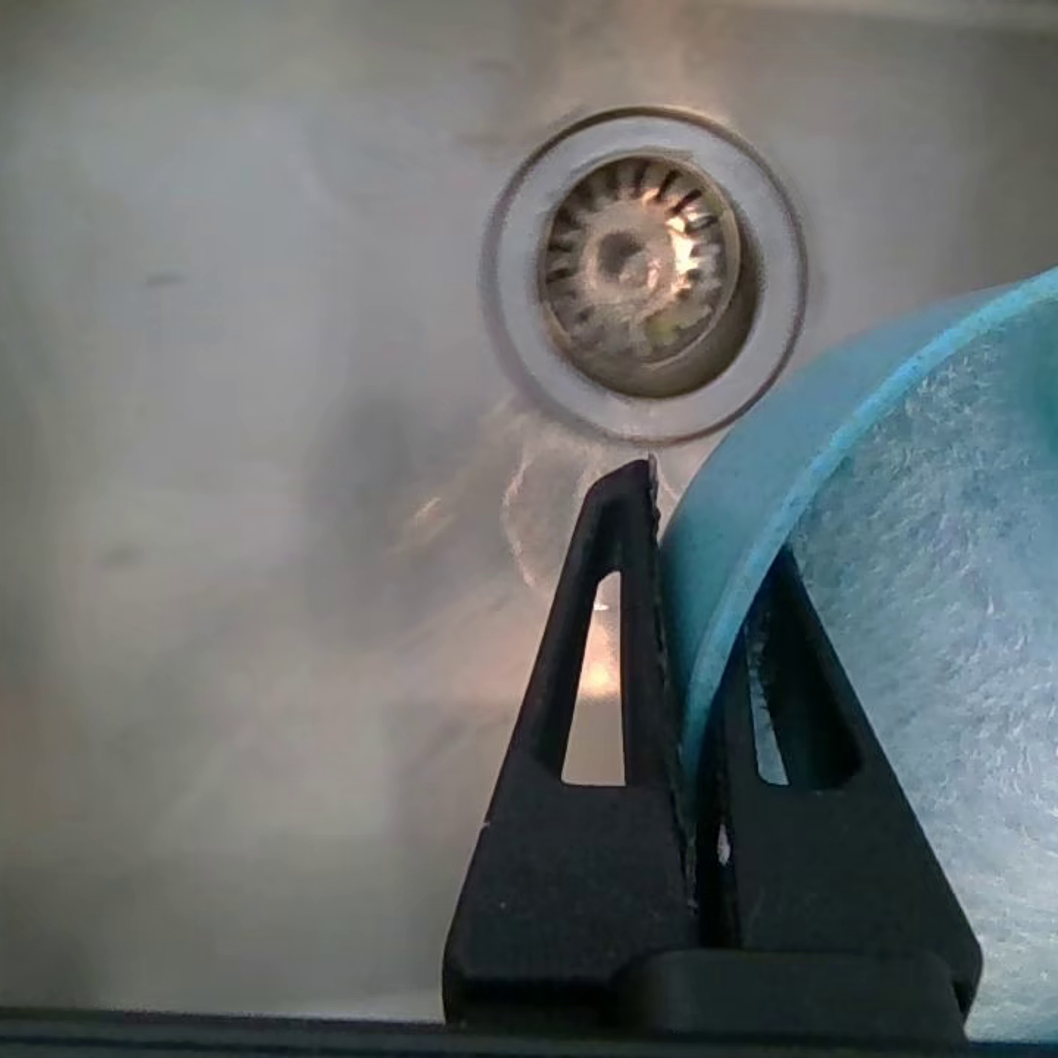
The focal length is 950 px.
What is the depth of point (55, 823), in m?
0.310
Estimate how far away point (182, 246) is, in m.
0.304
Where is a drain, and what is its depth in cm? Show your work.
Location: (645, 266)
Endpoints: (645, 113), (645, 440)
Apparent size = 440 - 113 = 327 px
Real size ≈ 11.4 cm
Depth = focal length * real size / apparent size = 950 * 11.4 / 327 = 33.1 cm
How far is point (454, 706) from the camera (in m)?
0.338
